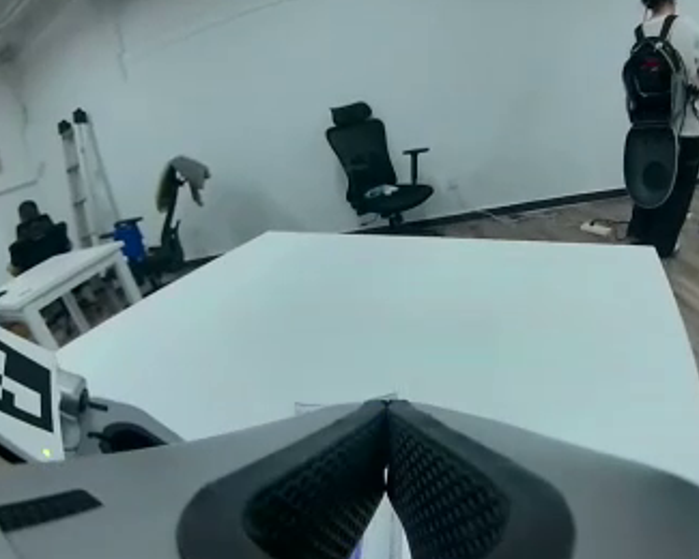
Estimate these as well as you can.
more remote of the spot at (205, 319) and the spot at (127, 166): The spot at (127, 166).
more remote of the spot at (257, 112) and the spot at (147, 233): The spot at (147, 233).
depth to the spot at (394, 3): 1.94 m.
the spot at (317, 87) camera distance: 2.32 m.
real distance the spot at (127, 166) to the spot at (353, 52): 2.39 m.
